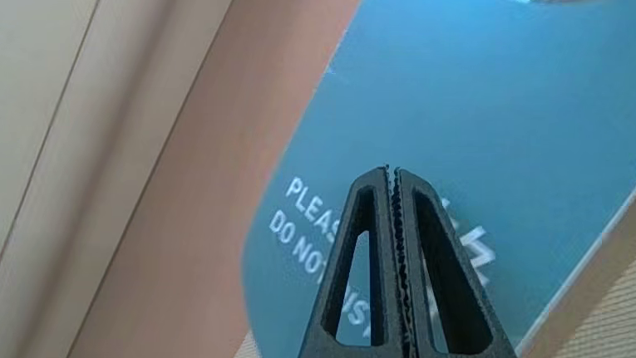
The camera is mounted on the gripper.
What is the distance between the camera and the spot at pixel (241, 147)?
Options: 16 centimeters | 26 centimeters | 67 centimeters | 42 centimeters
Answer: 42 centimeters
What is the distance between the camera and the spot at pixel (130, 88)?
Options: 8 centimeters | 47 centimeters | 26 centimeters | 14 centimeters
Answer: 47 centimeters
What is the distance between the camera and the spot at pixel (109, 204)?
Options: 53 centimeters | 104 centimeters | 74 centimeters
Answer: 53 centimeters
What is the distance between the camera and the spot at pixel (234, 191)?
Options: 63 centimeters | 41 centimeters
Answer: 41 centimeters
